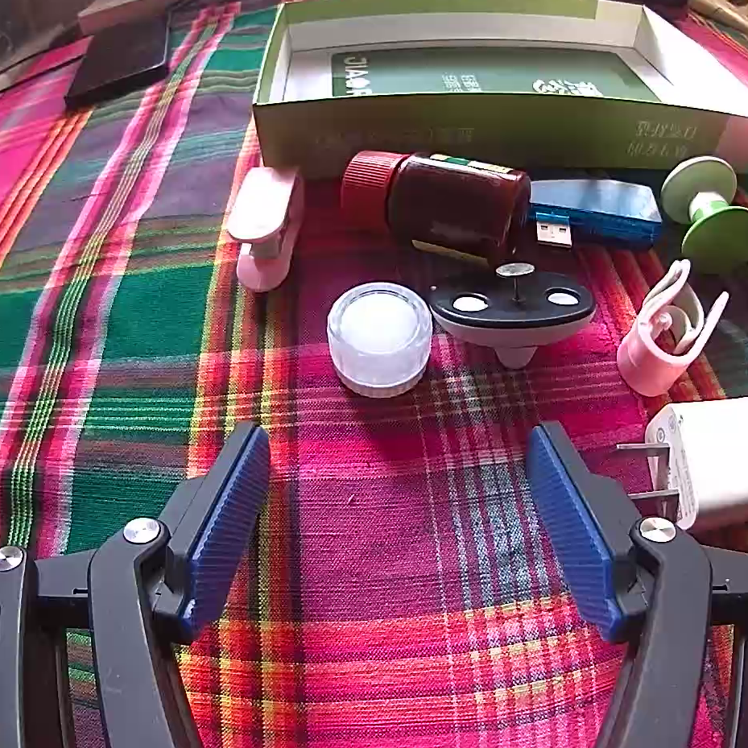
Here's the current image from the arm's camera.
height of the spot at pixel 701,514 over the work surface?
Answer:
1.7 centimetres.
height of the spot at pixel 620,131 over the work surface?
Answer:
2.1 centimetres.
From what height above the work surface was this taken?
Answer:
11.8 centimetres.
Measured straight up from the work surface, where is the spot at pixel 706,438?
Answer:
1.9 centimetres.
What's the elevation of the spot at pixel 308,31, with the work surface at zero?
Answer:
1.5 centimetres.
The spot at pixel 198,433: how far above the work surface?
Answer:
0.0 centimetres.
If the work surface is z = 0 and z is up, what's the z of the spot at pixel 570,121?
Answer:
2.5 centimetres.
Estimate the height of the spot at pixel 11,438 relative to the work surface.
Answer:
0.0 centimetres.
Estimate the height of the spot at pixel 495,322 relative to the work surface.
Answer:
2.1 centimetres.
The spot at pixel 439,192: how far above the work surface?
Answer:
2.7 centimetres.
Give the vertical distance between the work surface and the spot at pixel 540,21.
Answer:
1.9 centimetres.
